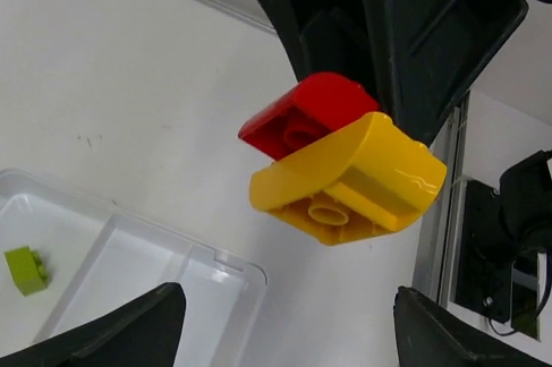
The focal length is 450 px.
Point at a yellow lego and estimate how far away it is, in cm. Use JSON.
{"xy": [361, 184], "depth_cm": 12.5}
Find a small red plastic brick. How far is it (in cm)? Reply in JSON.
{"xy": [328, 101], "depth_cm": 13.2}
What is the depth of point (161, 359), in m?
0.130
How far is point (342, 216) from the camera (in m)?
0.148
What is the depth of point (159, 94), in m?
0.543
